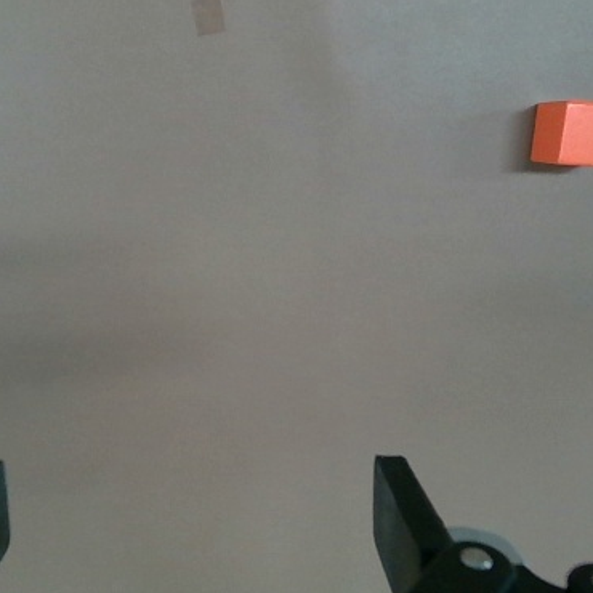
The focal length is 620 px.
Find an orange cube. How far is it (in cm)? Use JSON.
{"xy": [579, 135], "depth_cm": 47.5}
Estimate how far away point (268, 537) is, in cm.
58.8
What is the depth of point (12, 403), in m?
0.563
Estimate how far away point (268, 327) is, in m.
0.551
